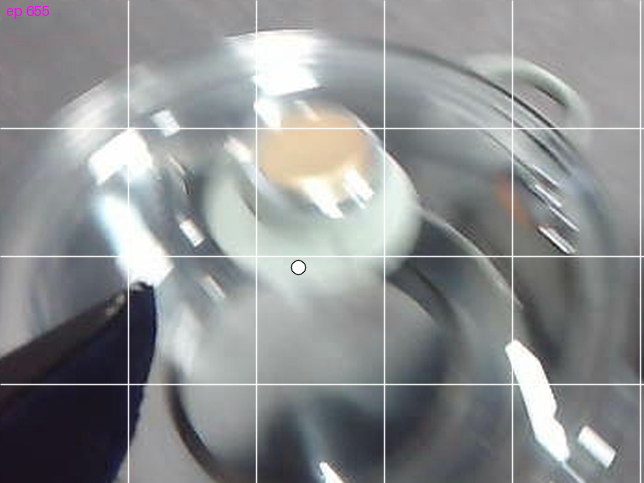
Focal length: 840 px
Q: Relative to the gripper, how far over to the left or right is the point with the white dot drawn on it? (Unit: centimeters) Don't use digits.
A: Left four centimetres.
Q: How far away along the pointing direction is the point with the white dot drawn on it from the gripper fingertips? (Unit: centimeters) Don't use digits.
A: Thirteen centimetres.
